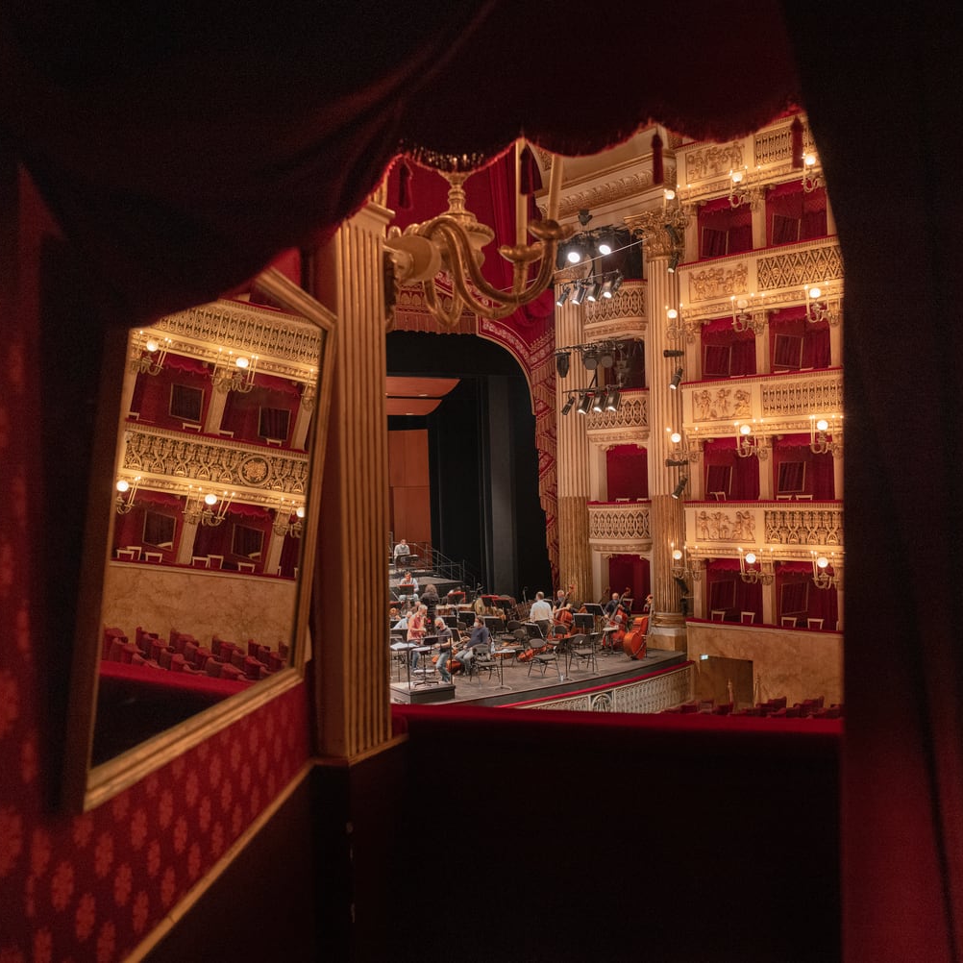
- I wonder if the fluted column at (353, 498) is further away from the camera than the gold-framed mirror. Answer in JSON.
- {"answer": true}
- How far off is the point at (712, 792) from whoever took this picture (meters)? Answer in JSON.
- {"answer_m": 3.45}
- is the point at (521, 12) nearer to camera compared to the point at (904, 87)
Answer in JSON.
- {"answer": false}
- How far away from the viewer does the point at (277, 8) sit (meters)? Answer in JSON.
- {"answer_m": 1.80}
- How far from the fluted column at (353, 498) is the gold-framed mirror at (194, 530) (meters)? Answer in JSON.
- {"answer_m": 0.94}
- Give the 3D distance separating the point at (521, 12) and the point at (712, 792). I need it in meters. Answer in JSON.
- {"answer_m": 2.39}
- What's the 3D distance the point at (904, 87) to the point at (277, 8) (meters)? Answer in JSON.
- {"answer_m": 1.08}
